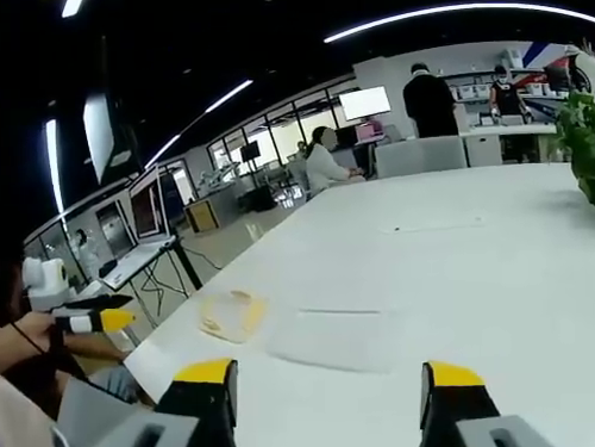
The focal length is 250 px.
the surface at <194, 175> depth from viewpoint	5897 millimetres.
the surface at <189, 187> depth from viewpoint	5875 millimetres.
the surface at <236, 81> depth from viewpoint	3977 millimetres.
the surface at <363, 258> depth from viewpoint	517 millimetres.
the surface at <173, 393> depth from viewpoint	68 millimetres.
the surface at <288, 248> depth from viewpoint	715 millimetres.
